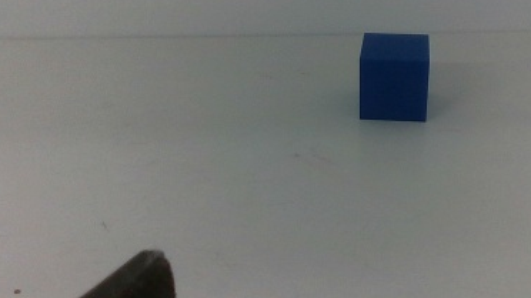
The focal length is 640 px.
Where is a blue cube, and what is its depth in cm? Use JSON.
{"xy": [394, 76], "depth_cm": 46.7}
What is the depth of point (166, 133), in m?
0.48
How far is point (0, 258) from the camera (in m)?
0.36
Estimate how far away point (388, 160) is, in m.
0.44
